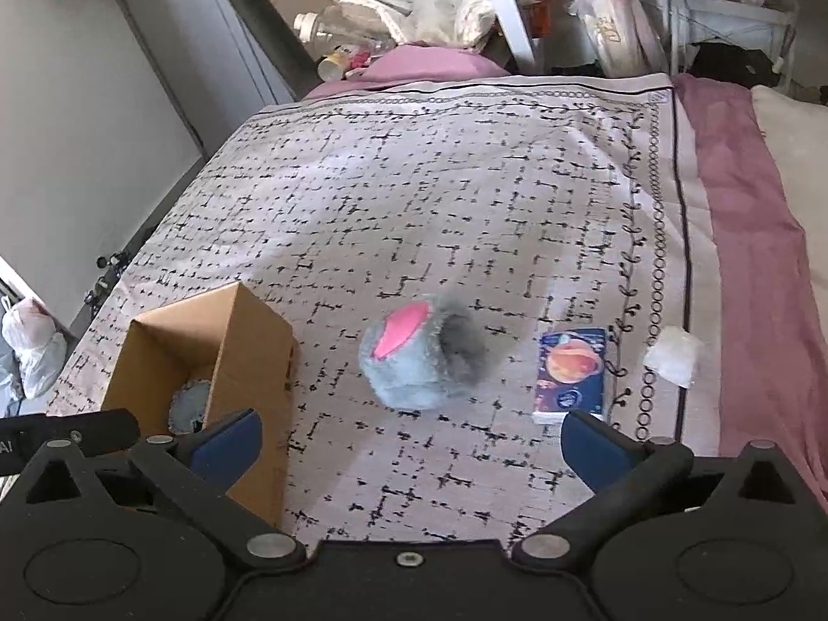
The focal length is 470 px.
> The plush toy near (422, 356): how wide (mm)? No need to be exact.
91 millimetres
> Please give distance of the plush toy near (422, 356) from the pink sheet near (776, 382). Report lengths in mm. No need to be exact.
266 millimetres
